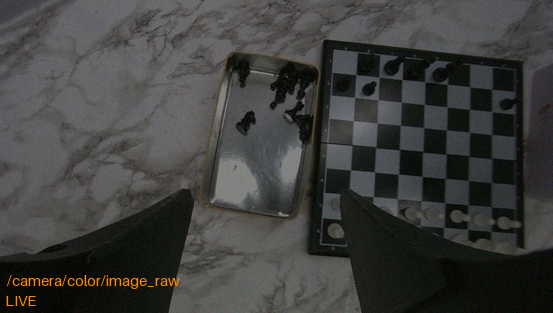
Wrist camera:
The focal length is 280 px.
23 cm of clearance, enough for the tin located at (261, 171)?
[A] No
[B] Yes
[B] Yes
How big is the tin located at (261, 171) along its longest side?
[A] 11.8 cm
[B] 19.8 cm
[B] 19.8 cm
